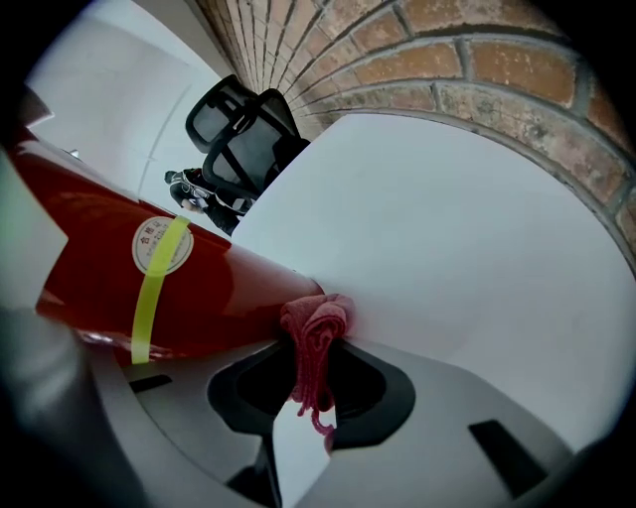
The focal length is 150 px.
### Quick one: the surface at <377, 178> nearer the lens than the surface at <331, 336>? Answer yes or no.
No

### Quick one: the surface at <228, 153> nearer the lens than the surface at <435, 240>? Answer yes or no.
No

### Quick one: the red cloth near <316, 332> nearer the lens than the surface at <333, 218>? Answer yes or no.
Yes

